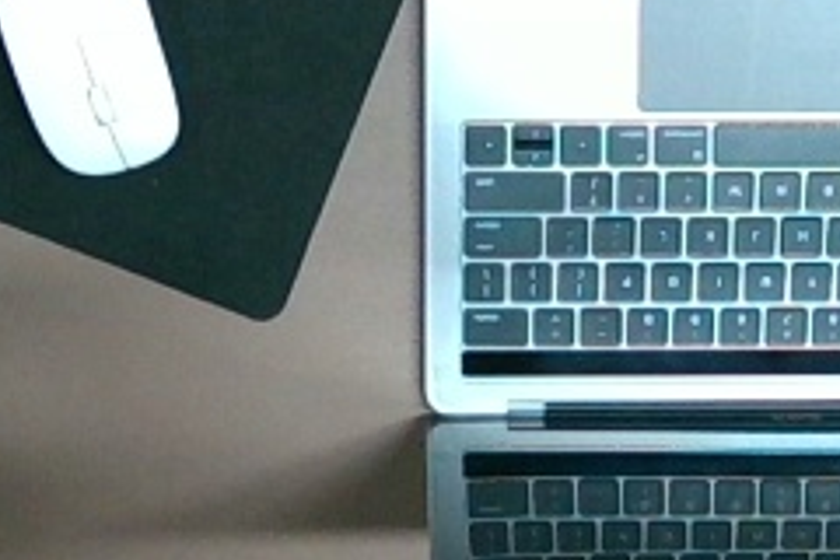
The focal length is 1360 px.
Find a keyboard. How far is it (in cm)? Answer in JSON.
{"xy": [708, 239], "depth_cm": 54.5}
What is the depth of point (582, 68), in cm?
53.6
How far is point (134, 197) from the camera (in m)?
0.551
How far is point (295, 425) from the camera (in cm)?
56.5
